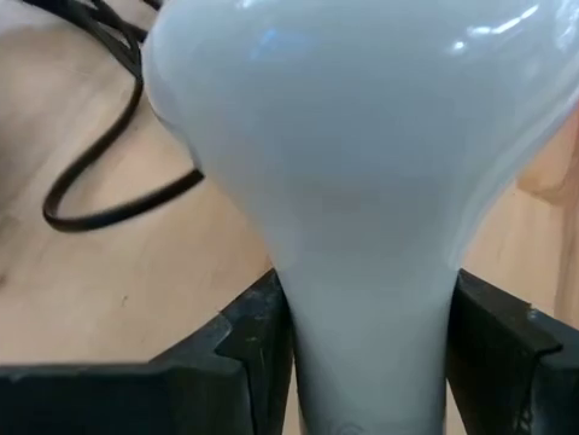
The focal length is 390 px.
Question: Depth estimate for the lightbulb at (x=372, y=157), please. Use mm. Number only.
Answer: 66

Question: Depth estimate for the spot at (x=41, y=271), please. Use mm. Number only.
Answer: 140

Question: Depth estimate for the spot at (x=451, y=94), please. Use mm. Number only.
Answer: 63

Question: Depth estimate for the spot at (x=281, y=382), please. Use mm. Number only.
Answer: 88

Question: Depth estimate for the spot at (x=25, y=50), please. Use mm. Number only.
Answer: 173

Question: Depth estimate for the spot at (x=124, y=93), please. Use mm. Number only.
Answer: 171

